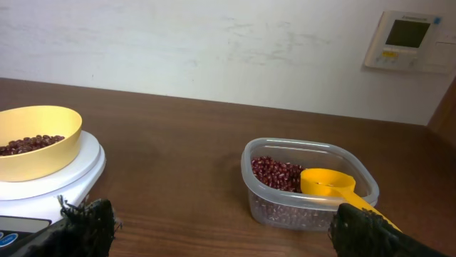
Going by the picture, should the pale-yellow bowl at (29, 121) be shifted right or left to make it more off-centre?
=> left
To bring the pale-yellow bowl at (29, 121) to the middle of the view, should the viewport pan left or right?
=> left
Taking x to grow rightward, would the offset dx = x_centre - x_object for the white scale at (30, 207) be positive or negative?
=> positive
